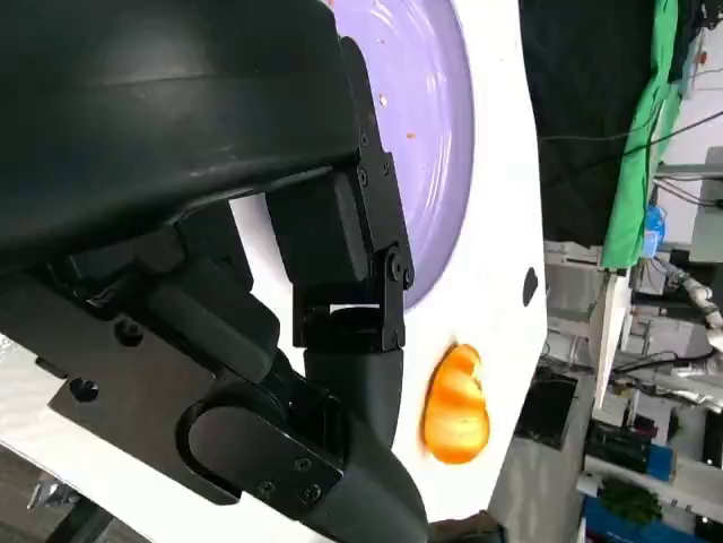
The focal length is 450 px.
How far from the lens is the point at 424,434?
418 mm

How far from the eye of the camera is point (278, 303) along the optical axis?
0.23 m

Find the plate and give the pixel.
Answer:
[435, 137]
